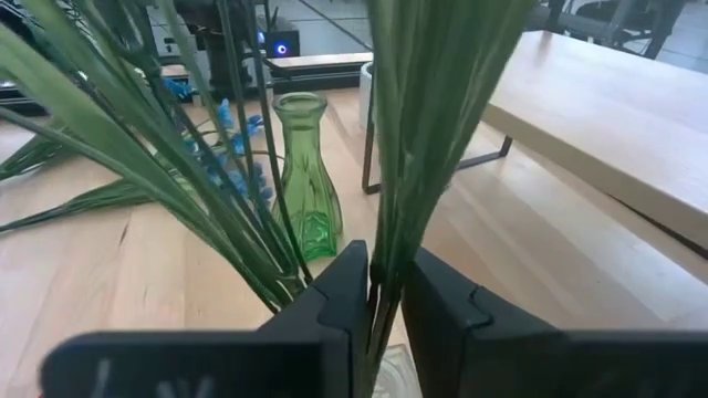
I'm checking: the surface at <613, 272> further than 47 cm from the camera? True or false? false
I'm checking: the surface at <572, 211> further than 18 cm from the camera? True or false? true
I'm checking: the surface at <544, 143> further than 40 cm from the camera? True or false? false
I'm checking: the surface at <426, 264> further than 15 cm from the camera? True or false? false
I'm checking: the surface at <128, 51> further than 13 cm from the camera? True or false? false
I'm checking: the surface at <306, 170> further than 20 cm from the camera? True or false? true
